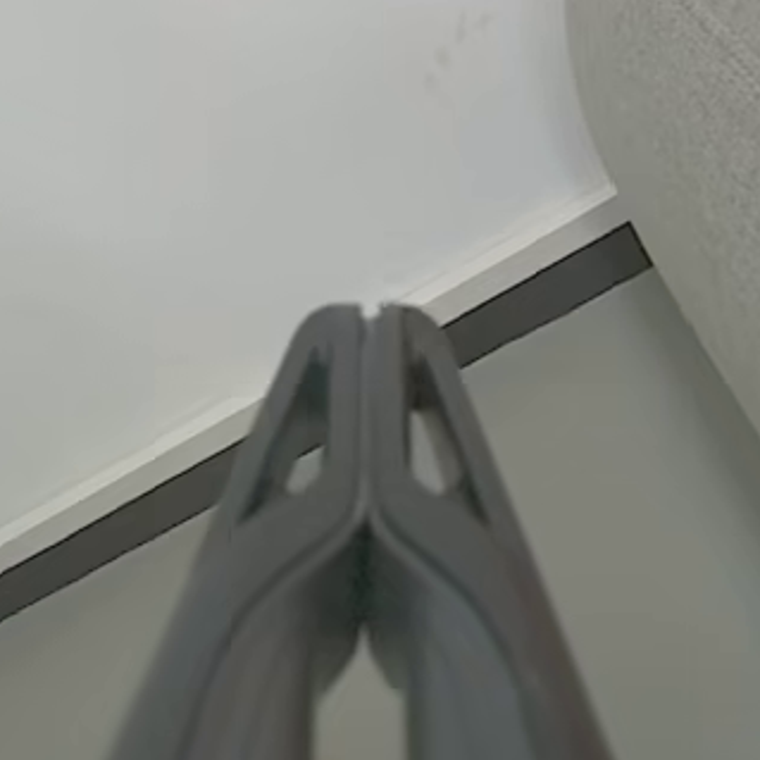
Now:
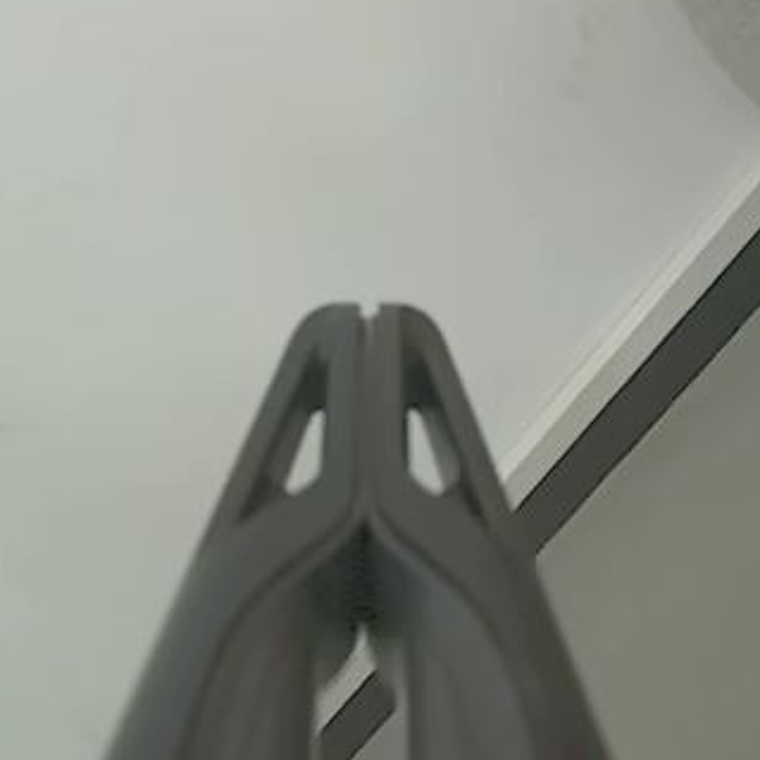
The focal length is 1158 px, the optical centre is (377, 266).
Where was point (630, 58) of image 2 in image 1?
[491, 69]
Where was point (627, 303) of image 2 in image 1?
[400, 295]
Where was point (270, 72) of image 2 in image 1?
out of view
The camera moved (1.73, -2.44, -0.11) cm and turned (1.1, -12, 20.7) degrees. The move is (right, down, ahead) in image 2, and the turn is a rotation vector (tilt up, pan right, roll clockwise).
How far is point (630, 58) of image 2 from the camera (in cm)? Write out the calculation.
Match in image 1: (491, 69)
Lens distortion: small
Corrected for the turn = (491, 69) rotated by (-1.1, 12, -20.7) degrees = (661, 12)
Parallax in y = 12 − 58 = -46 px
Pixels from centre = 12 − 266 = -254 px
Depth = (focal length × move down − pixels from centre × move ahead) ÷ parallax = (1158 × (-2.44) − (-254) × (-0.11)) ÷ (-46) = (-2825.52 − 27.94) ÷ (-46) = -2853.46 ÷ (-46) = 62.0 cm
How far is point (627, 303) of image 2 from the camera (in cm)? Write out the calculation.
Match in image 1: (400, 295)
Lens distortion: small
Corrected for the turn = (400, 295) rotated by (-1.1, 12, -20.7) degrees = (655, 263)
Parallax in y = 263 − 303 = -40 px
Pixels from centre = 263 − 266 = -3 px
Depth = (focal length × move down − pixels from centre × move ahead) ÷ parallax = (1158 × (-2.44) − (-3) × (-0.11)) ÷ (-40) = (-2825.52 − 0.33) ÷ (-40) = -2825.85 ÷ (-40) = 70.6 cm
